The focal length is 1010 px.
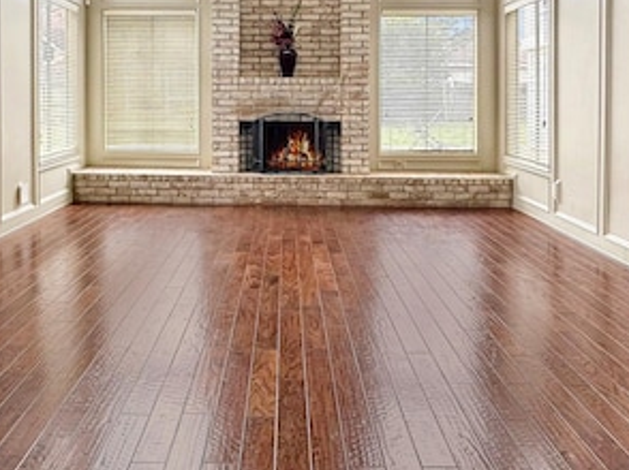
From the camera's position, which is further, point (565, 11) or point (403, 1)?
point (403, 1)

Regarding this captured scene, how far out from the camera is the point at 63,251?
24.6ft

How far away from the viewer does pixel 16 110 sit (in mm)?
8664

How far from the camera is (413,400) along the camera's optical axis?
381 centimetres

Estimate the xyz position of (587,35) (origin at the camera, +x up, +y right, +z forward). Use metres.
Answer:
(1.58, 2.15, 8.21)

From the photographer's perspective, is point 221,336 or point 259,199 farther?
point 259,199

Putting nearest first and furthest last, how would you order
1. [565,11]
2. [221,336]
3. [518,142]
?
[221,336] < [565,11] < [518,142]

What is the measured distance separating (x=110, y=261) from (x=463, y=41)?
6.00 metres

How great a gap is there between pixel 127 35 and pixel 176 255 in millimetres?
5033

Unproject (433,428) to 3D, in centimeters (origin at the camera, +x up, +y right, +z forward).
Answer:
(-66, 40, 349)

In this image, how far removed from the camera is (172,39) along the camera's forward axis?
1160 centimetres

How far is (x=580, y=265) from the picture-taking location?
7.15 metres

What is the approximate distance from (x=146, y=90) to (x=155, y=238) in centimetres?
384

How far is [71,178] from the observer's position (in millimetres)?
10863

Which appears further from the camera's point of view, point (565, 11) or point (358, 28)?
point (358, 28)

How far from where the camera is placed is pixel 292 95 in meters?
11.4

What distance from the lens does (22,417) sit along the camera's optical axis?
350cm

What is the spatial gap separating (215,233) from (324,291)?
9.07ft

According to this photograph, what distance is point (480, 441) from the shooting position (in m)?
3.36

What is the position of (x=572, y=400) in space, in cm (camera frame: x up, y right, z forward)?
(-62, 96, 386)

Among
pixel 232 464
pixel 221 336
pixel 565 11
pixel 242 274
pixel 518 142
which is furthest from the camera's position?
pixel 518 142

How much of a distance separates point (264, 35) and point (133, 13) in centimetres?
153

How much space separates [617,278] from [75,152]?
6506mm
